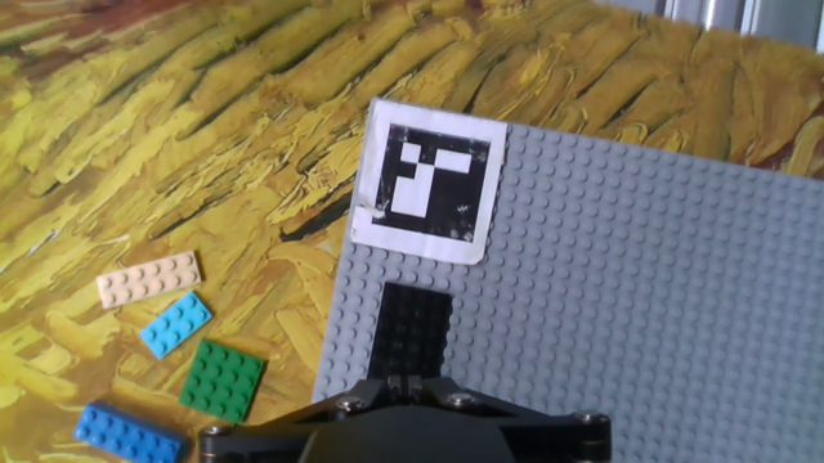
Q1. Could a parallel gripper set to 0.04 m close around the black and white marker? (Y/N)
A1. N

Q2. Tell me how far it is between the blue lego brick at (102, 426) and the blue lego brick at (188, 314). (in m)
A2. Going straight from the blue lego brick at (102, 426) to the blue lego brick at (188, 314) covers 0.063 m.

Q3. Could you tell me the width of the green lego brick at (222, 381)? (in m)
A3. To grasp the green lego brick at (222, 381), the gripper must open about 0.032 m.

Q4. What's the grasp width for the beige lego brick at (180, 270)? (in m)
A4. In reality, the beige lego brick at (180, 270) is 0.015 m wide.

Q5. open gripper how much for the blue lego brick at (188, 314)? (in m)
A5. The physical width of the blue lego brick at (188, 314) comes out to 0.015 m.

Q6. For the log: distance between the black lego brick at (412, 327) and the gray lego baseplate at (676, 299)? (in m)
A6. The distance of the black lego brick at (412, 327) from the gray lego baseplate at (676, 299) is about 0.127 m.

